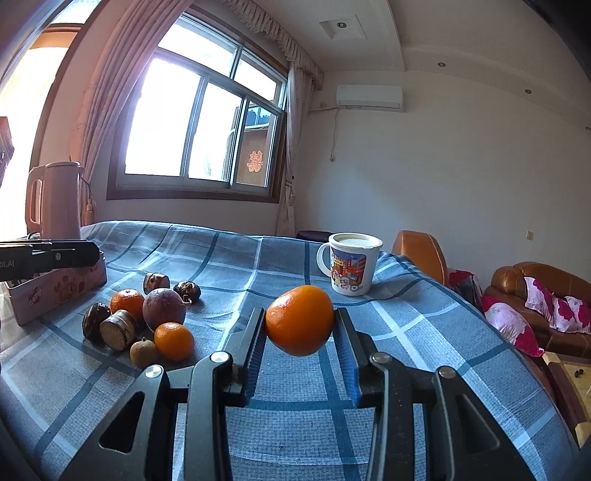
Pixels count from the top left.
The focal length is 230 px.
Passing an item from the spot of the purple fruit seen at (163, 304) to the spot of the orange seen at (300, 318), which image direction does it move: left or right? Right.
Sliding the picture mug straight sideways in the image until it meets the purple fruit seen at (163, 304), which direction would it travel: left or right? Left.
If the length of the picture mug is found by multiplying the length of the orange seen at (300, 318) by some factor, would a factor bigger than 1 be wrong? No.
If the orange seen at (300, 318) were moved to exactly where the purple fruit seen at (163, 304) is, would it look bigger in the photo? No.
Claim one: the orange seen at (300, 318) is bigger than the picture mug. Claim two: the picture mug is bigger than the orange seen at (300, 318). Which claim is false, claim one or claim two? Claim one.
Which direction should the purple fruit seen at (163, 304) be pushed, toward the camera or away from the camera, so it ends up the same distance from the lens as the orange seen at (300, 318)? Toward the camera.
